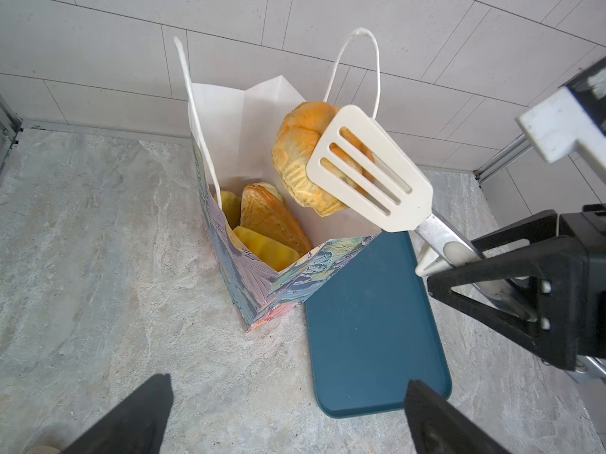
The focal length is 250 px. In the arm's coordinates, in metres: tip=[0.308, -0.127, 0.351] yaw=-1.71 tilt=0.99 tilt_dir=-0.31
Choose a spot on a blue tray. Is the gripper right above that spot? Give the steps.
Blue tray: at (376, 347)
Where the gripper would land: (227, 389)
Gap right in the picture ~ 0.258 m
Gap up in the picture ~ 0.060 m
Picture right, in the arm's axes = (cos(yaw), sin(yaw)) = (cos(-1.71), sin(-1.71)) = (-0.139, -0.990)
Picture up, in the arm's axes = (-sin(yaw), cos(yaw)) = (0.990, -0.139)
Move = gap right * picture right + gap up * picture up = 0.258 * (-0.139, -0.990) + 0.060 * (0.990, -0.139) = (0.024, -0.264) m
Goal = tip + move = (0.308, -0.127) + (0.024, -0.264) = (0.332, -0.391) m
Distance to move = sqrt(0.024**2 + (-0.264)**2) = 0.265 m
Lined up (within 0.02 m)? 0.265 >= 0.02, so no
